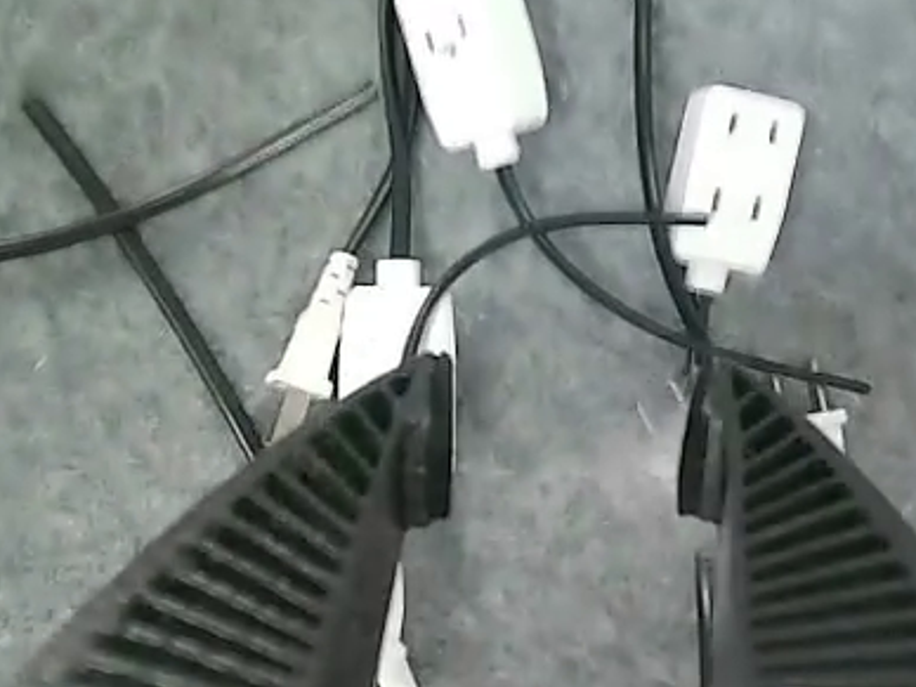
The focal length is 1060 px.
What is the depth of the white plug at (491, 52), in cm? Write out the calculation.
Actual span ≈ 3.4 cm
Opposite edges: (416, 75), (534, 40)
Span in the image = √((534 - 416)² + (75 - 40)²) = 123 px
Depth = focal length × actual span / span in the image = 1060 × 3.4 / 123 = 29.3 cm
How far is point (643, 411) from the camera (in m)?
0.298
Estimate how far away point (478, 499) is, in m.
0.286
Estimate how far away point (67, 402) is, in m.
0.270
